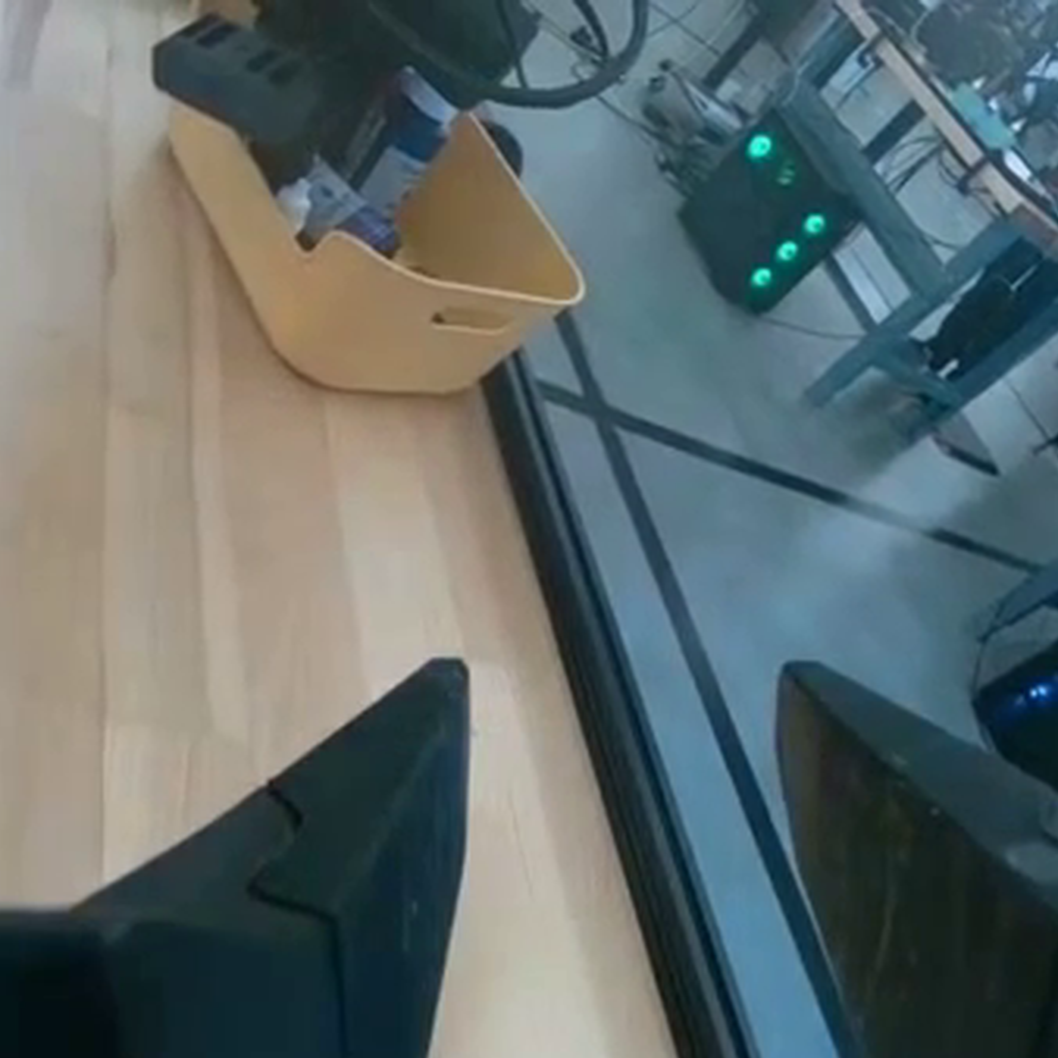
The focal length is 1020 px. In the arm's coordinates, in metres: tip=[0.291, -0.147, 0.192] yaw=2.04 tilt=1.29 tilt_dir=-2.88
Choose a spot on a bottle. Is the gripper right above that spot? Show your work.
Bottle: pixel (417, 114)
Going straight down, the gripper lands: below the picture
Offset right in the picture ≈ -0.009 m
Offset up in the picture ≈ 0.428 m
Picture right, in the arm's axes = (cos(yaw), sin(yaw)) = (cos(2.04), sin(2.04)) = (-0.452, 0.892)
Picture up, in the arm's axes = (-sin(yaw), cos(yaw)) = (-0.892, -0.452)
Move = offset right · picture right + offset up · picture up = -0.009 · (-0.452, 0.892) + 0.428 · (-0.892, -0.452) = (-0.378, -0.201) m
New position = tip + move = (0.291, -0.147) + (-0.378, -0.201) = (-0.087, -0.348) m
Length of the move = √((-0.378)² + (-0.201)²) = 0.428 m
Lined up (within 0.02 m)? 0.428 ≥ 0.02, so no
